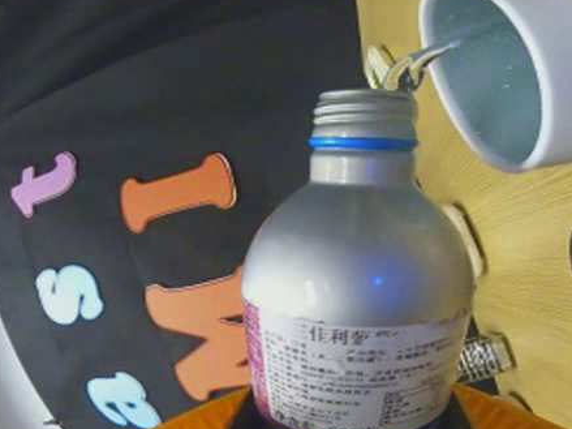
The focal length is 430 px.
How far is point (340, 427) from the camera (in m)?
0.102
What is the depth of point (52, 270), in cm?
89.5
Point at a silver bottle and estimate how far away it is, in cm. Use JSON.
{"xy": [356, 267], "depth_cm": 9.1}
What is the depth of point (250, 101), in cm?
84.0
